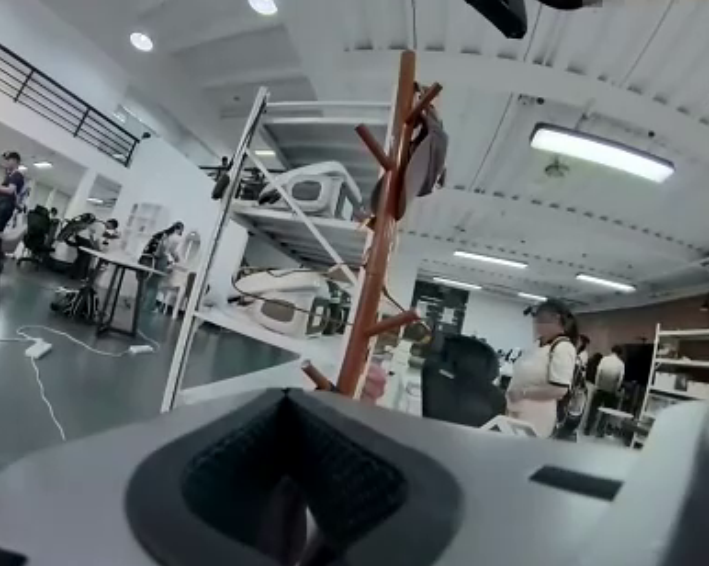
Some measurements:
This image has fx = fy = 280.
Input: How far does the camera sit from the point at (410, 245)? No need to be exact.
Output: Somewhere near 196 in.
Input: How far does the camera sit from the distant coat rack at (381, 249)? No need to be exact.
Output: Somewhere near 18 in.
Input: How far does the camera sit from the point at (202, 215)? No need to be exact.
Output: Somewhere near 172 in.
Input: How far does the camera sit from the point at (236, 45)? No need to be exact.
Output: Somewhere near 135 in.
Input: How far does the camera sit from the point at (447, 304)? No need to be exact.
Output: Somewhere near 219 in.
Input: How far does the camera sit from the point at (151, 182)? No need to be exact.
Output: Somewhere near 167 in.
